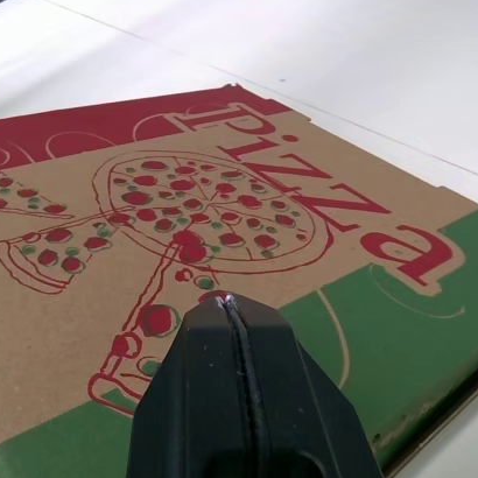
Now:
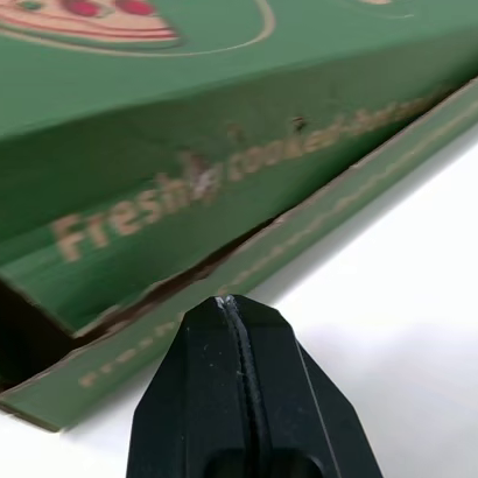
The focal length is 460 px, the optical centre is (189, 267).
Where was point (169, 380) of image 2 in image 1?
on the gripper
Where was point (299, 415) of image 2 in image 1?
on the gripper
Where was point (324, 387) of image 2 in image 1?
on the gripper
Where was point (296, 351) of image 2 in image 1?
on the gripper
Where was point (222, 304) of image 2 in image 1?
on the gripper
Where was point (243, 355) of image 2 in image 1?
on the gripper
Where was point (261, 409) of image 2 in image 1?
on the gripper
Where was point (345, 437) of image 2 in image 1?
on the gripper
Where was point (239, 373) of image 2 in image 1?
on the gripper
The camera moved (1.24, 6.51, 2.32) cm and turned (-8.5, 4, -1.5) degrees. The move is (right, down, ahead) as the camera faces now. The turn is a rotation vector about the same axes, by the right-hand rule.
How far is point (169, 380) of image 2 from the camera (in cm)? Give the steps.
Same point in image 1: it moves with the camera, so can't triangulate
Depth by eye ≈ 7.0 cm
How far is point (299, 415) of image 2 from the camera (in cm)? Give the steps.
Same point in image 1: it moves with the camera, so can't triangulate
Depth by eye ≈ 6.2 cm
